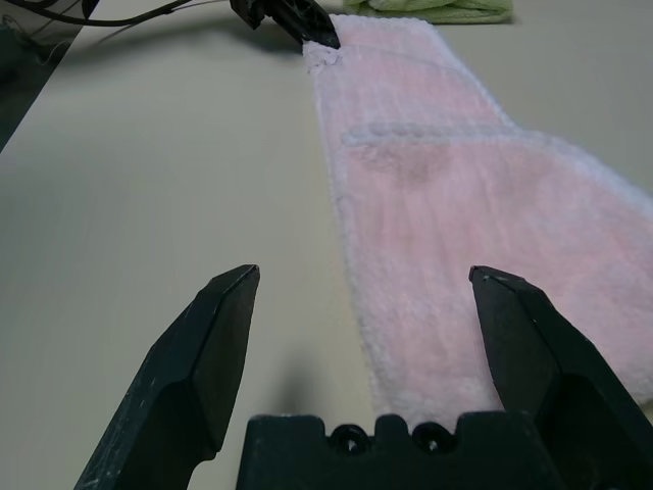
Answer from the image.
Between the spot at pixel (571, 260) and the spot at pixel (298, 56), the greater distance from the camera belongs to the spot at pixel (298, 56).
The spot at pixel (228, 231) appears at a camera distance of 20.1 cm.
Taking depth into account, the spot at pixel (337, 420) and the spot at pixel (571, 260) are 12.0 cm apart.
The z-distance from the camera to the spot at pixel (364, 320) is 16.4 cm.
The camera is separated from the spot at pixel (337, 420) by 14.0 cm.
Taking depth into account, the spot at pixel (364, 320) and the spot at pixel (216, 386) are 8.6 cm apart.
